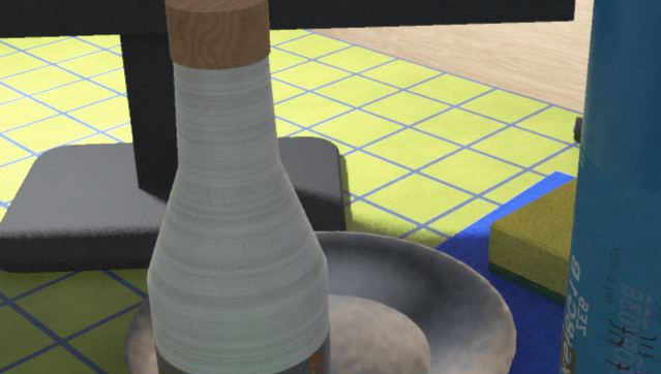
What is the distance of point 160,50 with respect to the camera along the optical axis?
2.090 feet

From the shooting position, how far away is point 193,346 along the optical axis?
1.043 ft

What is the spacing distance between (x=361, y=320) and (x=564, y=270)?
0.373 feet

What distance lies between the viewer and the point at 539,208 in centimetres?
58.9

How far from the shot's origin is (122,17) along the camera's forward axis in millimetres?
617

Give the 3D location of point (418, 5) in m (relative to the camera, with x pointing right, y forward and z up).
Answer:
(0.054, 0.618, 0.112)

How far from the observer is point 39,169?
71.0 cm

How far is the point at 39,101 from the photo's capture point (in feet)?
2.804

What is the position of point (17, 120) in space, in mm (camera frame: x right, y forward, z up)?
(-254, 819, 54)

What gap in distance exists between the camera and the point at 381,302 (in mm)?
556

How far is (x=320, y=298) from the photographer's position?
0.328 meters

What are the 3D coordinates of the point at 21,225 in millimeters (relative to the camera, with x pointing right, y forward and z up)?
(-195, 637, -24)

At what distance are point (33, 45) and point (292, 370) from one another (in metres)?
0.745

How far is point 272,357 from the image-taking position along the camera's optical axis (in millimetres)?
320
